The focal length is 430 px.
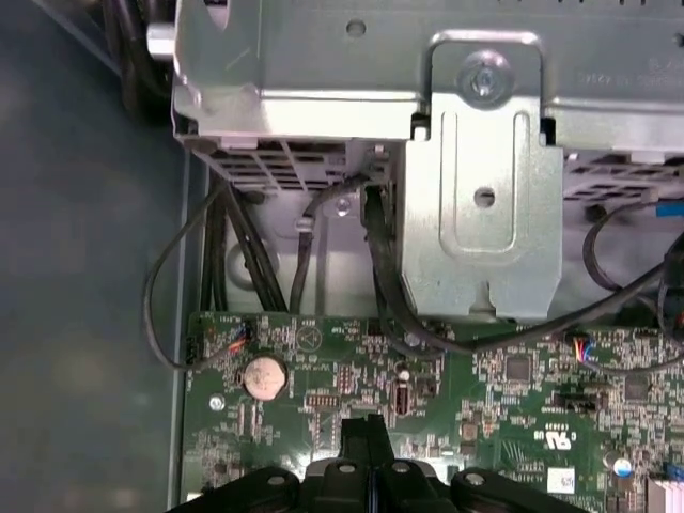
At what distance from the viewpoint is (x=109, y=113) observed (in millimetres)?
138

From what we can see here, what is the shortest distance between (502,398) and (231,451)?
0.14 meters

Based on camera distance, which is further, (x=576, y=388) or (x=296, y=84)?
(x=576, y=388)

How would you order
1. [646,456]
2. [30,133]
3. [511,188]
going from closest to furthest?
[30,133] → [511,188] → [646,456]

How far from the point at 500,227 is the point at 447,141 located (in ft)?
0.10

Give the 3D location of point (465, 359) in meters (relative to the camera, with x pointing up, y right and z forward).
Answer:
(-0.048, 0.061, 0.206)

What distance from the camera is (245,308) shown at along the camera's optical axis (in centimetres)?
22.6

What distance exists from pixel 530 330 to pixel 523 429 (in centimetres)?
4.9

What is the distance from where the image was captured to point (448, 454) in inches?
8.04

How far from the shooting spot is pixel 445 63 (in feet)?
0.42

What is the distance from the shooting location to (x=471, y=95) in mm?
128

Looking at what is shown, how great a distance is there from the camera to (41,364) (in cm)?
11.1

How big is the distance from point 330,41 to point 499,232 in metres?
0.08

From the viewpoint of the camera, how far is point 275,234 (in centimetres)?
22.8

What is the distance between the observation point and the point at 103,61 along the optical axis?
0.13 metres

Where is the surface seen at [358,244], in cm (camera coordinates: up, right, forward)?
(0.9, 1.0, 22.3)

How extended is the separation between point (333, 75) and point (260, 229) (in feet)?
0.37

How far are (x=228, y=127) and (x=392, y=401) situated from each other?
0.14 meters

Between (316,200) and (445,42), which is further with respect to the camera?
(316,200)

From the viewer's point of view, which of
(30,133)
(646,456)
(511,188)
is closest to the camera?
(30,133)

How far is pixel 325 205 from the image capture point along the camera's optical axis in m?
0.22

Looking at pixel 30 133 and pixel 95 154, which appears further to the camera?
pixel 95 154

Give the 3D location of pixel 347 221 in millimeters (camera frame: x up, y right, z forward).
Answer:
(21, 4, 224)
